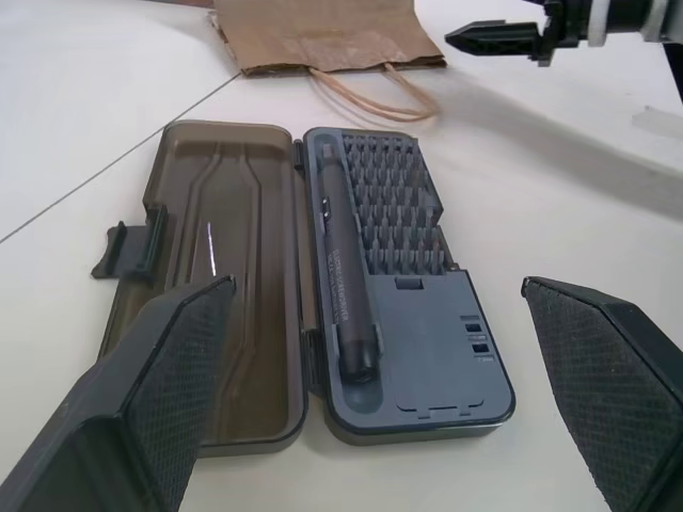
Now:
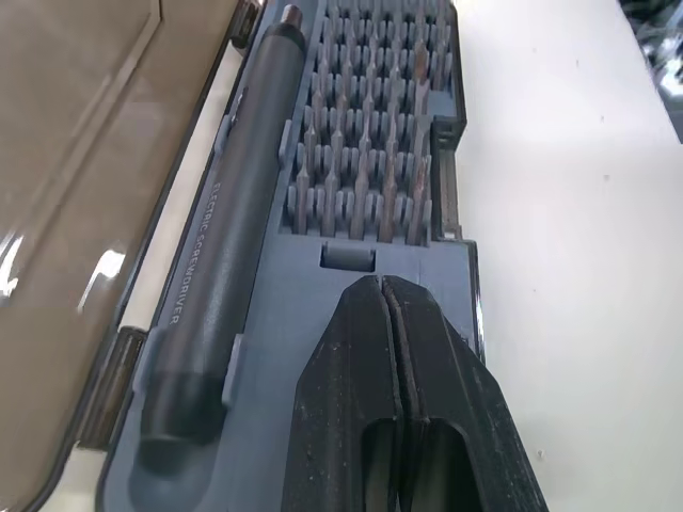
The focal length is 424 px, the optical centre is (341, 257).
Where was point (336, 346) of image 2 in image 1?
on the gripper
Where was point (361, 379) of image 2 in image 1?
on the gripper
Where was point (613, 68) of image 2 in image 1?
out of view
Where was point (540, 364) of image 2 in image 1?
out of view
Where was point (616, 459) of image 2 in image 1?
out of view
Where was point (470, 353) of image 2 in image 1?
on the gripper
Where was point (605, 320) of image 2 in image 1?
out of view
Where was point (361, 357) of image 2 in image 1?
on the gripper
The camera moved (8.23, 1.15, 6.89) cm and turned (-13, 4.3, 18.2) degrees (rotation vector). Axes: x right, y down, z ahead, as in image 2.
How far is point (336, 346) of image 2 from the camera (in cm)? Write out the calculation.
Same point in image 1: it moves with the camera, so can't triangulate
Depth ≈ 6.9 cm
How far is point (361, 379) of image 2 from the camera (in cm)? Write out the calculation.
Same point in image 1: it moves with the camera, so can't triangulate
Depth ≈ 6.0 cm
